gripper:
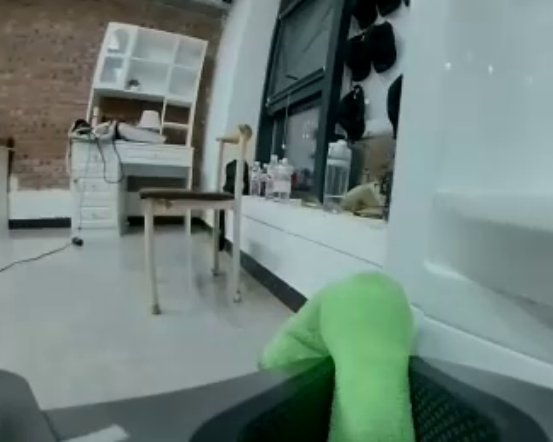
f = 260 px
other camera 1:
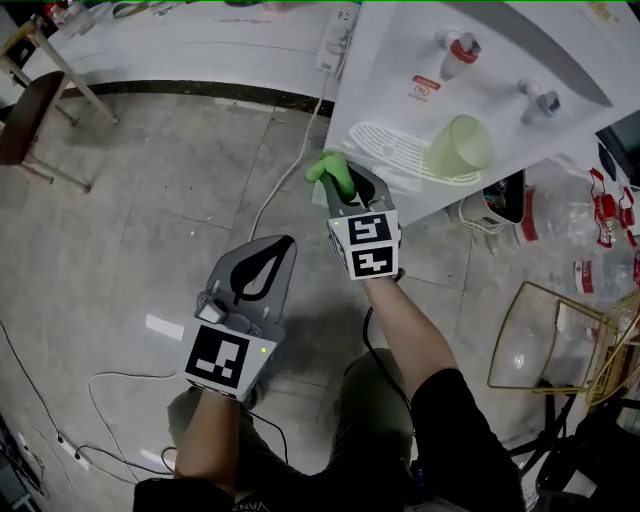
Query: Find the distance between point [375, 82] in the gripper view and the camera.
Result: 102.9 cm
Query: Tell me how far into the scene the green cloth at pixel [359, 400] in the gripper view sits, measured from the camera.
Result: 7.6 cm
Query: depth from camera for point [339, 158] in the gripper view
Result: 80.4 cm
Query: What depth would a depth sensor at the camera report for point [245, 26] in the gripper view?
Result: 189.4 cm
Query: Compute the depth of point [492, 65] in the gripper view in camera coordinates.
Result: 8.5 cm
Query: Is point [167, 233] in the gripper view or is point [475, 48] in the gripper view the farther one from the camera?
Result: Point [167, 233] in the gripper view
